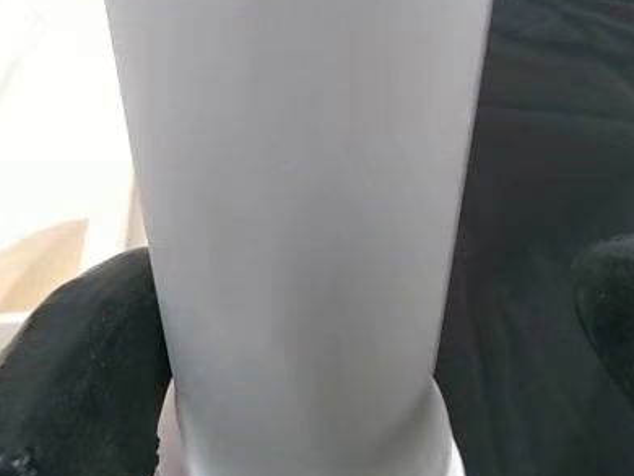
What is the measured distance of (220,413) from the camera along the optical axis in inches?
3.28

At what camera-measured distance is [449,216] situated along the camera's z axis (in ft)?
0.246

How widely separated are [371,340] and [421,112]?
2.8cm

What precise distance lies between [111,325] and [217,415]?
1.8 cm

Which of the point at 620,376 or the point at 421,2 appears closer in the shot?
the point at 421,2

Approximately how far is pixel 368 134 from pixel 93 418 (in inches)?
1.57

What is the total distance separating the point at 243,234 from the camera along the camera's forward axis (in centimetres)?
6.6

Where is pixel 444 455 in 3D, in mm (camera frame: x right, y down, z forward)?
(20, 33, 102)

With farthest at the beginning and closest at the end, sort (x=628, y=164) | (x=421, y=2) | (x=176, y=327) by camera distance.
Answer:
(x=628, y=164) > (x=176, y=327) > (x=421, y=2)

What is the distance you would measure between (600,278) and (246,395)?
0.175 feet

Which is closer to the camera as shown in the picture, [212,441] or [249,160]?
[249,160]

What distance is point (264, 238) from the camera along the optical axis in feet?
0.215

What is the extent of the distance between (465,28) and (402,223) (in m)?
0.020

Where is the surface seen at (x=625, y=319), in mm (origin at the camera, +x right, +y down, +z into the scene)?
(41, 11, 88)

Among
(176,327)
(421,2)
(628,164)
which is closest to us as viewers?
(421,2)

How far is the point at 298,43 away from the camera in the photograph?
0.179 ft

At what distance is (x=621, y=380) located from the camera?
89mm

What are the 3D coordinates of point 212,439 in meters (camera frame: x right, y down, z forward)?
(-0.014, 0.026, 0.087)

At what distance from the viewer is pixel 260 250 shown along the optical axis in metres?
0.066

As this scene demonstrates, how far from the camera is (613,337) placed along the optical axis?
91 mm

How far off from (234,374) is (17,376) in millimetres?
23

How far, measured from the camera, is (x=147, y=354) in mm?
82
